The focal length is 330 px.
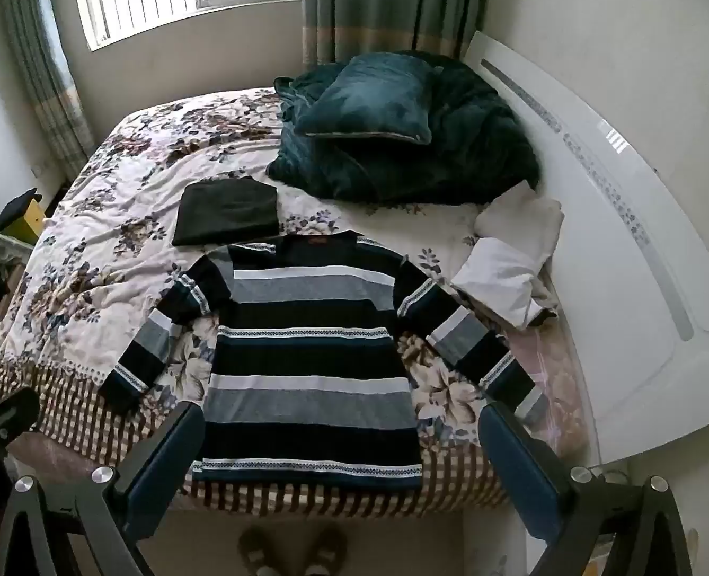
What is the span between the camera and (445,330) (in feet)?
2.433

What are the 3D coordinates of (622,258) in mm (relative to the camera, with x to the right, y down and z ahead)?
(688, -90, 622)

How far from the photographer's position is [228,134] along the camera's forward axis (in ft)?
3.732

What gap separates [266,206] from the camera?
2.932 feet

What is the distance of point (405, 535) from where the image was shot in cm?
83.6

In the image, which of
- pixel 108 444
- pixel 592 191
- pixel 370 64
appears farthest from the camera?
pixel 370 64

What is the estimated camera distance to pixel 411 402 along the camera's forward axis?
632 mm

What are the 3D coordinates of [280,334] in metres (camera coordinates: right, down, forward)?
(-0.160, 0.100, 0.688)

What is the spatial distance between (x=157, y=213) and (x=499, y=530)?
1.471 m

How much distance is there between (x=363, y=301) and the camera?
75.8 centimetres

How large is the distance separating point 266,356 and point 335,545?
0.676m

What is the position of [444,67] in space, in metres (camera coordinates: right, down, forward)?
(0.392, -0.957, 1.129)

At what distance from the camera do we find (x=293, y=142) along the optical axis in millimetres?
1004

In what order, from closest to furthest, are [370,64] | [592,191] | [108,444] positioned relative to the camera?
1. [108,444]
2. [592,191]
3. [370,64]

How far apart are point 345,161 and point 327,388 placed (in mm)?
616

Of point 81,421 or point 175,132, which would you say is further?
point 175,132

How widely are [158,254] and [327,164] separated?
21.79 inches

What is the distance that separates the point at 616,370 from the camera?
605mm

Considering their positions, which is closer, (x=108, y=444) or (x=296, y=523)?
(x=108, y=444)

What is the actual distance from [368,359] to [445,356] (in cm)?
18.2

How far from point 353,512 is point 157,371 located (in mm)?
520

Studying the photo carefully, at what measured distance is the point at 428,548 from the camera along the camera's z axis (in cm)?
81.1

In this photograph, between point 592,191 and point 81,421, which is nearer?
point 81,421
